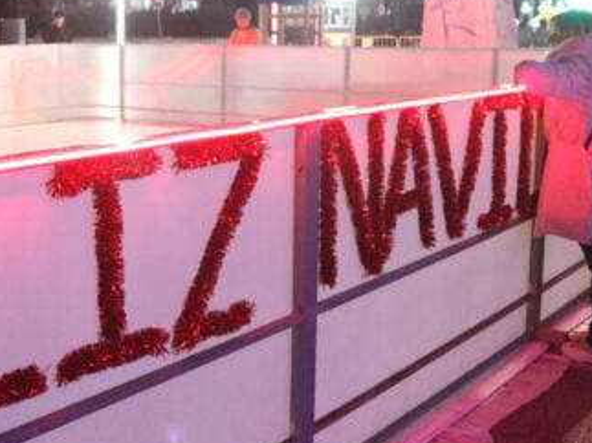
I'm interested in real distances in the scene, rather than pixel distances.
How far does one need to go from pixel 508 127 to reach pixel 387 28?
136ft

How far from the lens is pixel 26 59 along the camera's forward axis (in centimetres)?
1876

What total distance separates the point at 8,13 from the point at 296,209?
53618 millimetres

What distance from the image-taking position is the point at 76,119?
1951cm

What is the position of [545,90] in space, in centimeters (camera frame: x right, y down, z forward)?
(129, -69, 532)

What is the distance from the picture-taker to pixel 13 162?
2.50 metres

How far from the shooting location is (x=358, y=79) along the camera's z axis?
54.5 feet

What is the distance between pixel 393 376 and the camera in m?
4.51

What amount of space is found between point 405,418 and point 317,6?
2710 cm

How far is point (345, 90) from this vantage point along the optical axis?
55.1 ft

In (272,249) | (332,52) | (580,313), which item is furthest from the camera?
(332,52)

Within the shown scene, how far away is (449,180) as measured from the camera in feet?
15.7

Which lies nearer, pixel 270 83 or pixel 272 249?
pixel 272 249

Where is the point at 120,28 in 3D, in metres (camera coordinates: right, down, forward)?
(-4.22, -4.67, 22.82)

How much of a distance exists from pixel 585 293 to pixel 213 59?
39.8 ft

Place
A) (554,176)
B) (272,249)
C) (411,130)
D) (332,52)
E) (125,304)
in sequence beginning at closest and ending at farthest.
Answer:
1. (125,304)
2. (272,249)
3. (411,130)
4. (554,176)
5. (332,52)

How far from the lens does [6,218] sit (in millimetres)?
2515

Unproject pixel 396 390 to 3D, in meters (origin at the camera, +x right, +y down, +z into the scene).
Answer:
(0.45, 0.77, 4.58)

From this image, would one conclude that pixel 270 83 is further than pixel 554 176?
Yes

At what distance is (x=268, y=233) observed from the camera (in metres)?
3.57

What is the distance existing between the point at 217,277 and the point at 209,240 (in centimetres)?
13

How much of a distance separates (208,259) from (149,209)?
13.2 inches

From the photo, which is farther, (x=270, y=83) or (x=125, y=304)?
(x=270, y=83)
